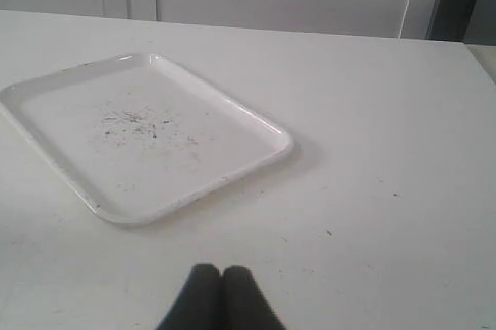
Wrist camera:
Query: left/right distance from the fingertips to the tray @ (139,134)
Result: left 0.071 meters
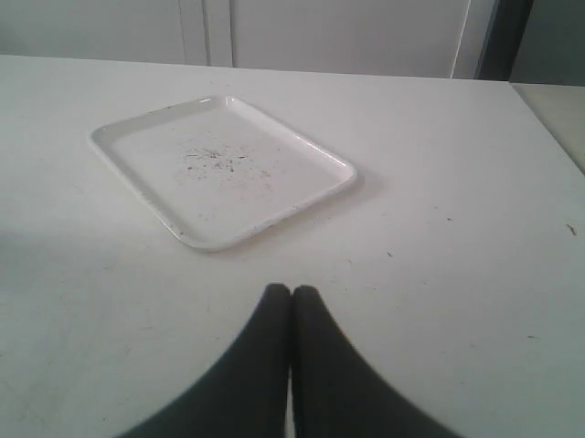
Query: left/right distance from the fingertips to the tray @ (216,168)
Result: left 0.073 meters
